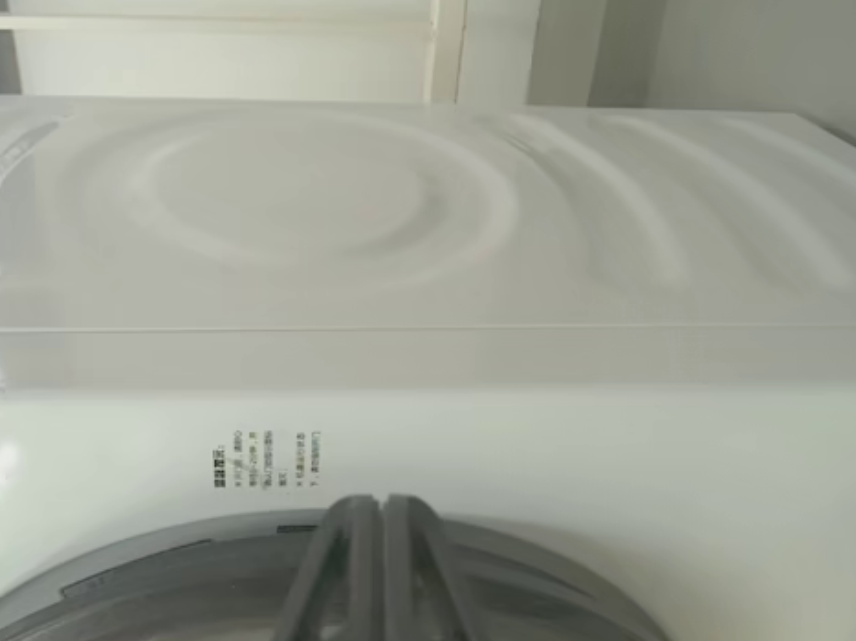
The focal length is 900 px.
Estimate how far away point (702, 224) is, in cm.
57.2
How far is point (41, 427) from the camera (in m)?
0.381
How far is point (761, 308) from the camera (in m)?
0.467
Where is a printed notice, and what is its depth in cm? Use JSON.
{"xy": [263, 456], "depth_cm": 39.9}
